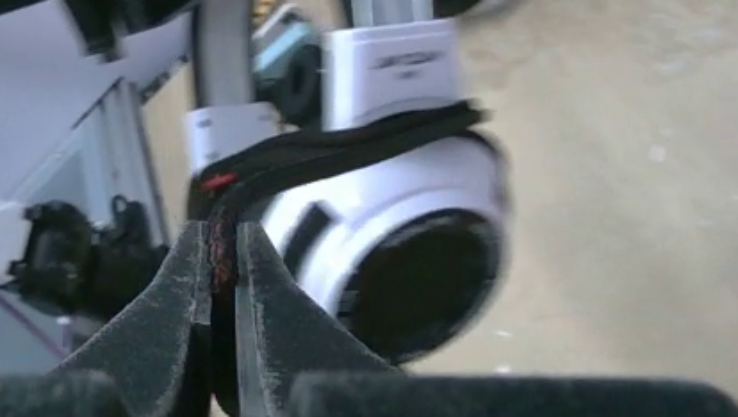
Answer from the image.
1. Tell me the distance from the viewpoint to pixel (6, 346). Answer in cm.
approximately 83.8 centimeters
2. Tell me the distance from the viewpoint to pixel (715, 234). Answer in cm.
approximately 45.5 centimeters
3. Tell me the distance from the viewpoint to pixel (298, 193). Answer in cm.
approximately 25.7 centimeters
